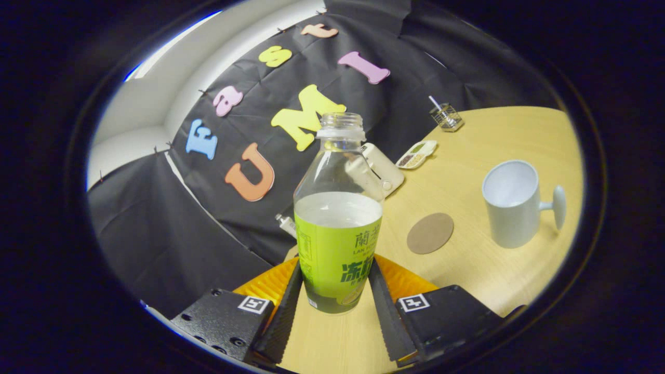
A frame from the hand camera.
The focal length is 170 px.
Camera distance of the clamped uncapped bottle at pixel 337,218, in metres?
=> 0.091 metres.
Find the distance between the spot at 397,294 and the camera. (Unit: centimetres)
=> 7.4 centimetres.
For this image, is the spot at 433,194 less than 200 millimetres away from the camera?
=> No.
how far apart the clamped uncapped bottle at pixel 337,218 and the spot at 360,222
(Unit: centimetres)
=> 1.3 centimetres.
